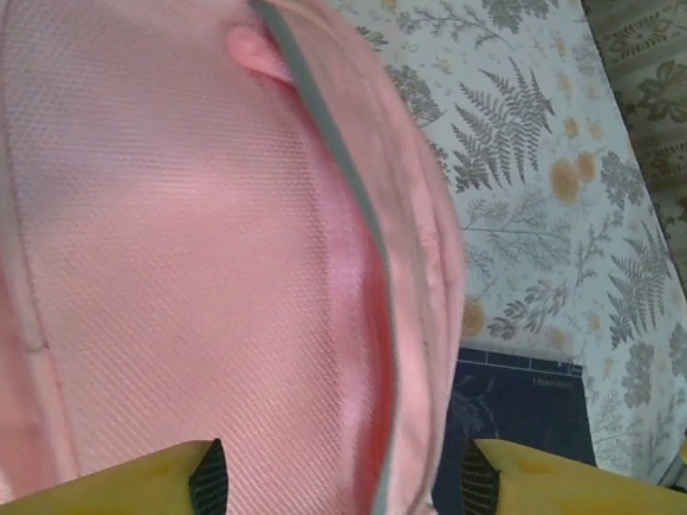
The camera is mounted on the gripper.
Q: If we cropped this photo down to only its right half, would the navy book seen at 518,412 still be in it?
A: Yes.
Q: If the image were flipped top to bottom before planning, on which side, left or right, would the student bag seen at 164,211 appear?
A: Left.
Q: If the camera pans steadily, which direction, left or right, keeps the student bag seen at 164,211 in view the longest?
A: Left.
